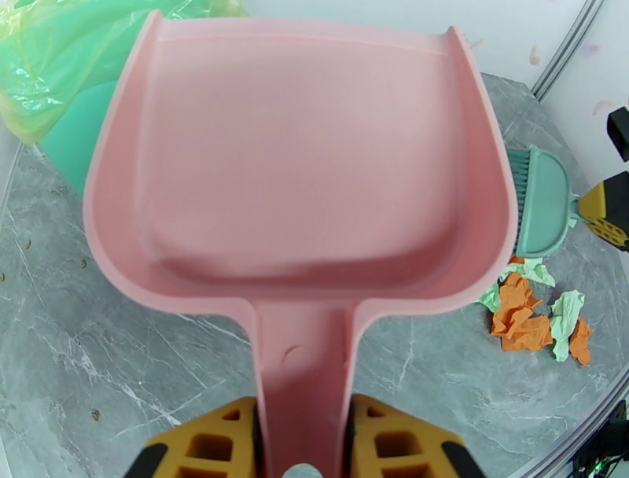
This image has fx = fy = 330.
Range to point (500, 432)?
Somewhere near 28.6 cm.
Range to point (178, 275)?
Somewhere near 10.6 cm.
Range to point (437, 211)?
Somewhere near 11.4 cm.
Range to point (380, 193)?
Somewhere near 11.3 cm.
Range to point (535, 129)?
Somewhere near 54.0 cm.
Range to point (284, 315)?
Somewhere near 7.2 cm.
